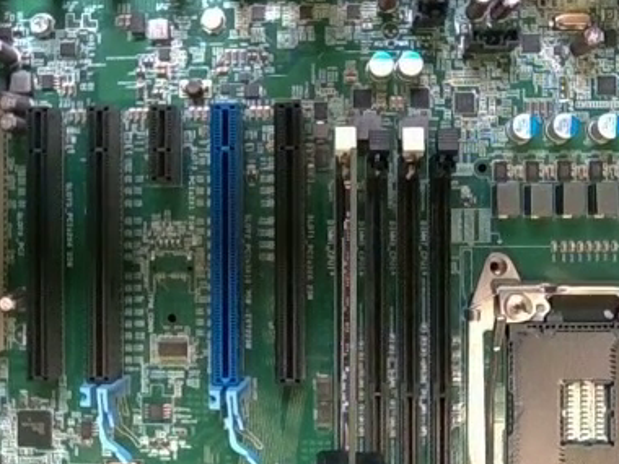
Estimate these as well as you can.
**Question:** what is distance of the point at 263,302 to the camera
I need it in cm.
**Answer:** 21.4cm

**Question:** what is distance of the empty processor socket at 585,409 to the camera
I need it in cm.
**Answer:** 20.9cm

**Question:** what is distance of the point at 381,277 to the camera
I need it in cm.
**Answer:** 21.1cm

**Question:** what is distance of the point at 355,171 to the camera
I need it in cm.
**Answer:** 19.8cm

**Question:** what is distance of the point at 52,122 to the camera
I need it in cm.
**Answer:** 20.9cm

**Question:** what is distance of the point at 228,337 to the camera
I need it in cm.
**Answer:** 20.6cm

